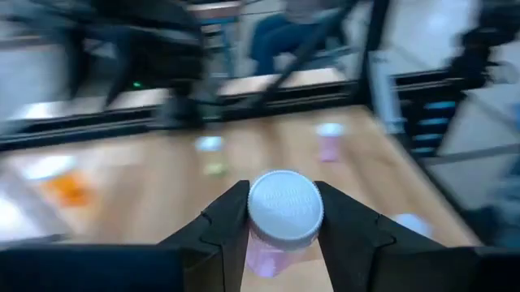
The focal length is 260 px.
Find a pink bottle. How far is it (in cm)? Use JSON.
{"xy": [284, 201], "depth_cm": 9.2}
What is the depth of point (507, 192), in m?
0.69
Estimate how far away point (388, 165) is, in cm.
40.4
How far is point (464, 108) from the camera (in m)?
0.56
